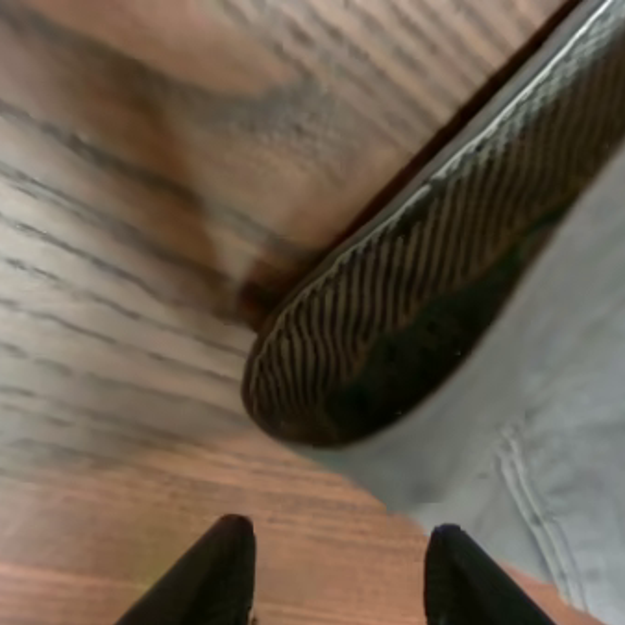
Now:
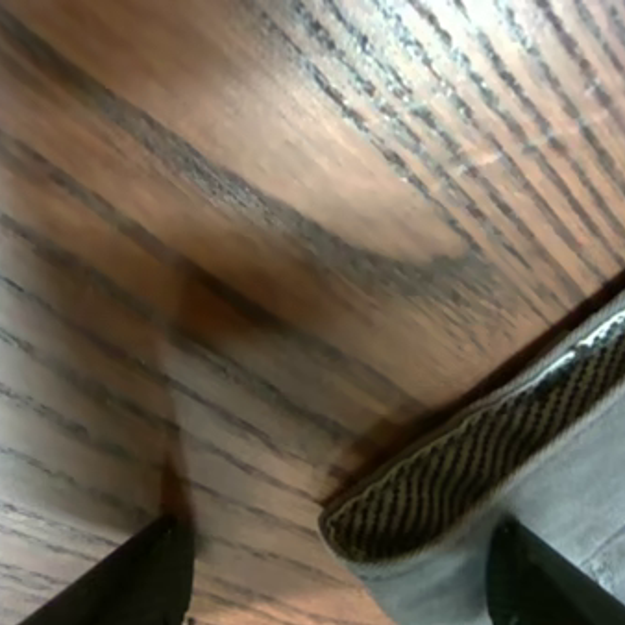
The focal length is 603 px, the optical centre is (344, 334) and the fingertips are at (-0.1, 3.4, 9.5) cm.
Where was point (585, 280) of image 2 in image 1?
[436, 104]
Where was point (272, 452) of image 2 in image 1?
[152, 297]
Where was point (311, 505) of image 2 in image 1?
[208, 349]
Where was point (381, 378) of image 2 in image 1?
[242, 216]
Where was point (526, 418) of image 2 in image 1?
[392, 254]
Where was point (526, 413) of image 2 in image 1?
[391, 249]
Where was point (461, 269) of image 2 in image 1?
[298, 99]
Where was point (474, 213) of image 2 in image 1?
[300, 36]
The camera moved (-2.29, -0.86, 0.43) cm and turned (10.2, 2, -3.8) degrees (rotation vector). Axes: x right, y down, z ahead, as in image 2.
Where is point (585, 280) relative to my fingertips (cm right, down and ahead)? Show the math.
Same point in image 1: (436, 104)
Lens distortion: small
Corrected for the turn = (436, 104) rotated by (-10.2, -2, 3.8) degrees = (421, 226)
Disparity in x = 421 - 585 = -164 px
Pixels from centre = 421 - 344 = 77 px
Depth = (focal length * move right - pixels from centre * move ahead) / disparity = (603 * (-2.29) - 77 * 0.43) / (-164) = (-1380.87 - 33.11) / (-164) = -1413.98 / (-164) = 8.6 cm
Right of the camera = (x - centre x) * depth / focal length = (585 - 344) * 8.6 / 603 = 3.4 cm
Down from the camera = (y - centre y) * depth / focal length = (280 - 334) * 8.6 / 603 = -0.8 cm
From the fingertips = (right, down, depth) - fingertips = (3.4, -0.8, 8.6) - (-0.1, 3.4, 9.5) = (3.5, -4.2, -0.9) cm
If I closed now, would that point be between the fingertips? no
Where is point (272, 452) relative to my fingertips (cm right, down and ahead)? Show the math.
Same point in image 1: (152, 297)
Lens distortion: small
Corrected for the turn = (152, 297) rotated by (-10.2, -2, 3.8) degrees = (127, 391)
Disparity in x = 127 - 272 = -145 px
Pixels from centre = 127 - 344 = -217 px
Depth = (focal length * move right - pixels from centre * move ahead) / disparity = (603 * (-2.29) - (-217) * 0.43) / (-145) = (-1380.87 - (-93.31)) / (-145) = -1287.56 / (-145) = 8.9 cm
Right of the camera = (x - centre x) * depth / focal length = (272 - 344) * 8.9 / 603 = -1.1 cm
Down from the camera = (y - centre y) * depth / focal length = (452 - 334) * 8.9 / 603 = 1.7 cm
From the fingertips = (right, down, depth) - fingertips = (-1.1, 1.7, 8.9) - (-0.1, 3.4, 9.5) = (-1.0, -1.7, -0.6) cm
If I closed now, would that point be between the fingertips? maybe
